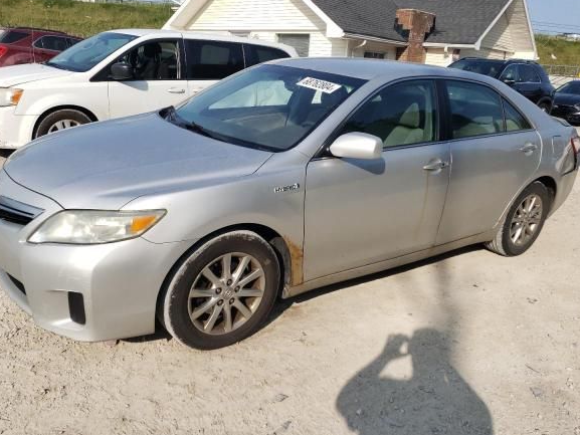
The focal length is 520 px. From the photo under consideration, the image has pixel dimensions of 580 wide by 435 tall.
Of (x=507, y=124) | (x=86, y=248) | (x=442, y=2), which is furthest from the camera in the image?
(x=442, y=2)

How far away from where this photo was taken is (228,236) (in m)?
2.79

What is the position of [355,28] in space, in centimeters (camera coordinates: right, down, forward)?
(218, -632, 1738)

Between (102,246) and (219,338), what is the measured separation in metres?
0.89

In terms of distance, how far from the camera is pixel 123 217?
2500mm

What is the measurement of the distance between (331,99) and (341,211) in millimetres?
738

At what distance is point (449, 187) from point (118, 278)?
2.40 m

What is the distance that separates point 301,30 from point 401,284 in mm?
15999

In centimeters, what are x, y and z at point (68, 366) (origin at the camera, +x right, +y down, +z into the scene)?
(-118, 79, 277)

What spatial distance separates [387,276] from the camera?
4139 millimetres

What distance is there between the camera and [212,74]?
23.8 feet

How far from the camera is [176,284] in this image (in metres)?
2.68

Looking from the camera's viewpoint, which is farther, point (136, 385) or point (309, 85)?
point (309, 85)

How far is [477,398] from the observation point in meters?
2.82

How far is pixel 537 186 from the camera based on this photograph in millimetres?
4594

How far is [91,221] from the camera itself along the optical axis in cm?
249

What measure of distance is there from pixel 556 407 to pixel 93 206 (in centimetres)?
261

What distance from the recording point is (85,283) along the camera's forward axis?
2.46 m

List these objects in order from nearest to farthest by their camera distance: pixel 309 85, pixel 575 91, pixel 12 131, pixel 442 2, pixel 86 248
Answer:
pixel 86 248, pixel 309 85, pixel 12 131, pixel 575 91, pixel 442 2

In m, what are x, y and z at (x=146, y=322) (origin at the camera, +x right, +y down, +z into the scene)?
(-0.75, 0.55, 2.70)

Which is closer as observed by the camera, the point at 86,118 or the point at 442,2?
the point at 86,118

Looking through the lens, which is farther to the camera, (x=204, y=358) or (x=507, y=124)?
(x=507, y=124)

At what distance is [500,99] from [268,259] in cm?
253
